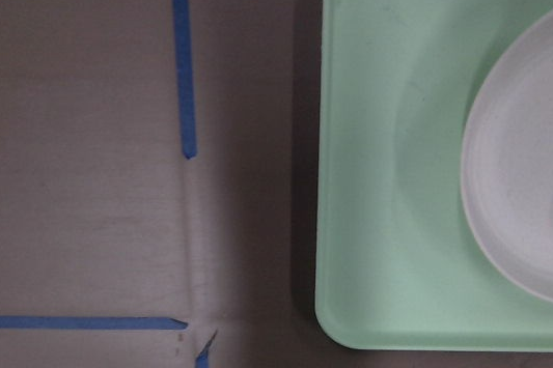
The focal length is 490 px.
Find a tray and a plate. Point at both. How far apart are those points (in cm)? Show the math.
Tray: at (408, 282), depth ~ 35.7 cm
Plate: at (525, 142), depth ~ 32.9 cm
Gap across the image ~ 12.3 cm
Depth gap = 35.7 - 32.9 = 2.8 cm
Total distance = sqrt(gap across the image**2 + depth gap**2) = sqrt(12.3**2 + 2.8**2) = 12.6 cm
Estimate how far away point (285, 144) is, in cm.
32.8
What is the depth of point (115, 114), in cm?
32.0
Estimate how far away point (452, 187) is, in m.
0.337
